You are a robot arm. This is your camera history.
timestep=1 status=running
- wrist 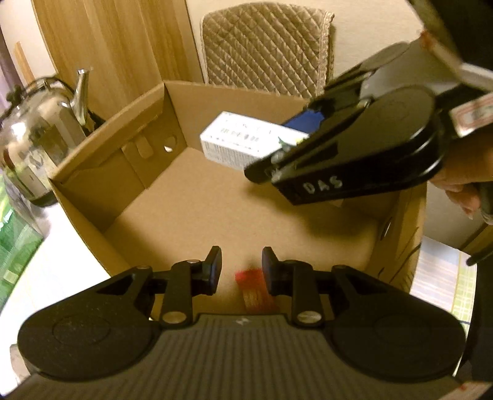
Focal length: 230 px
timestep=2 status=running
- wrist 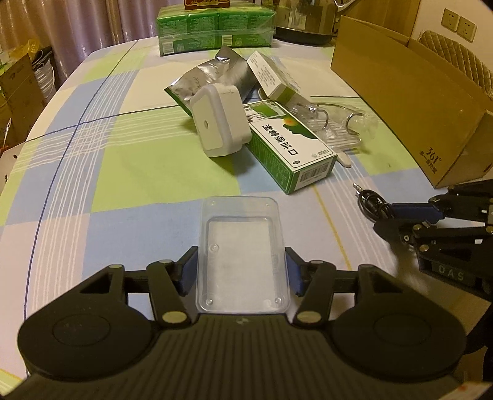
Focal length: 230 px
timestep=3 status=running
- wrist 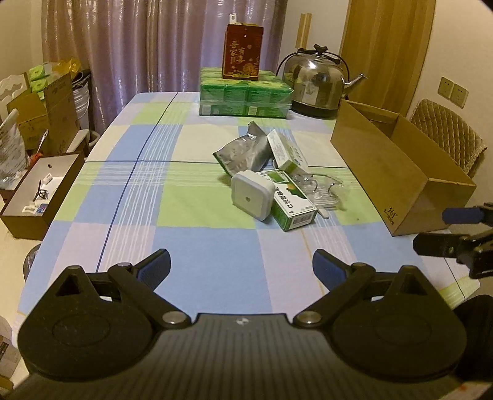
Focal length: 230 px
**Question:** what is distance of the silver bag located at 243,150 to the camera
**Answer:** Its depth is about 40.1 cm.

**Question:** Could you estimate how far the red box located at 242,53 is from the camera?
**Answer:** About 55.5 cm.

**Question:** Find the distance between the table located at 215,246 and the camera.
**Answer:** About 30.3 cm.

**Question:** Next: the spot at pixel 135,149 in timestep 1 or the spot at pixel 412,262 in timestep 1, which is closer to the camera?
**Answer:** The spot at pixel 412,262 in timestep 1 is in front.

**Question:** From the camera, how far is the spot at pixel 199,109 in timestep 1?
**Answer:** Roughly 29.6 cm.

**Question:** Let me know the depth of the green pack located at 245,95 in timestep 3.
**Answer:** The green pack located at 245,95 in timestep 3 sits about 59.2 cm away.

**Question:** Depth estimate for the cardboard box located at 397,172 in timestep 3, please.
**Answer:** Roughly 33.0 cm from the viewpoint.

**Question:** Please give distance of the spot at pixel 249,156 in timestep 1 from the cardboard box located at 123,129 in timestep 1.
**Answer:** It comes to 19.5 cm.

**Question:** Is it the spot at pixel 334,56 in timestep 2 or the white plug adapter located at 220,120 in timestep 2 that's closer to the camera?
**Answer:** the white plug adapter located at 220,120 in timestep 2

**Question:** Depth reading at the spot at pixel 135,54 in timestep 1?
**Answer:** It's about 53.1 cm away.

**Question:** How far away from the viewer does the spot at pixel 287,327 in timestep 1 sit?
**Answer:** The depth is 5.7 cm.

